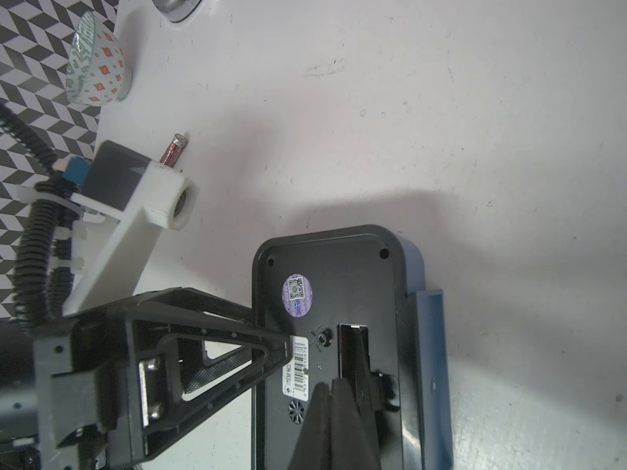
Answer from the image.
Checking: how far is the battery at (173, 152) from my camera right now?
Its depth is about 11.4 inches.
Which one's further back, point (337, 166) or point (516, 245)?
Point (337, 166) is farther.
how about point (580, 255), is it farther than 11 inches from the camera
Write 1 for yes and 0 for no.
0
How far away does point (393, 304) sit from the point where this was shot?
Looks like 4.9 inches.
